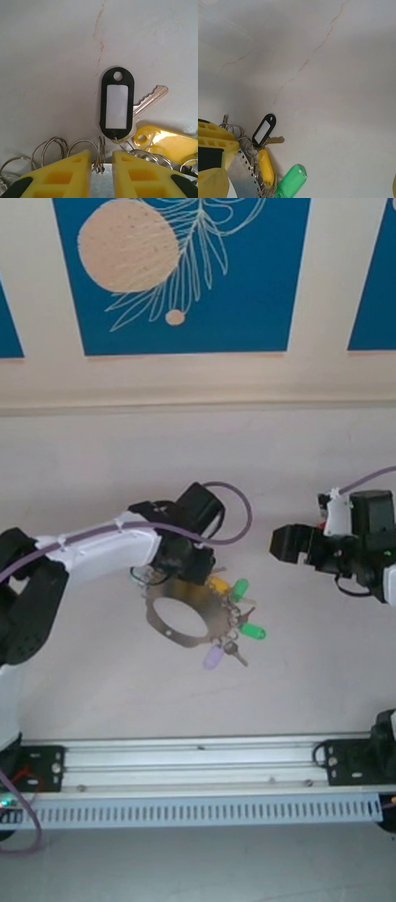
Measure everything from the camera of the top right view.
Say whether the arm needs to shift left or right to align with the keys seen at (291, 183).
left
